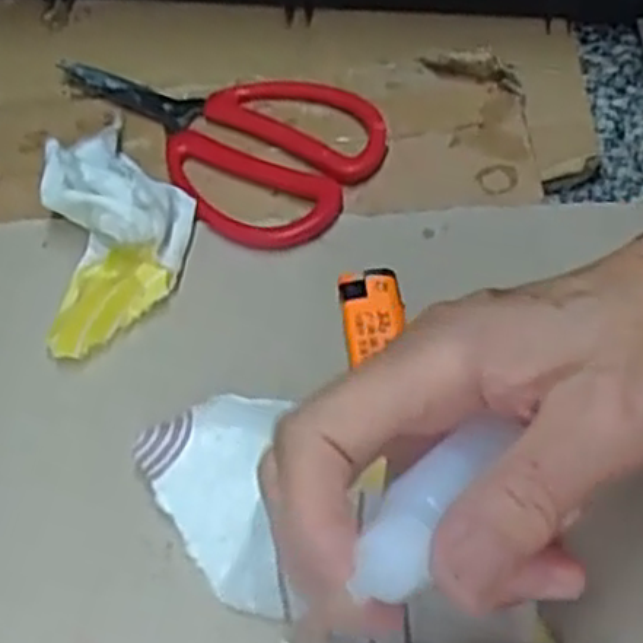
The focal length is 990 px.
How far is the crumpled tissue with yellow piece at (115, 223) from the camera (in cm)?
38.8
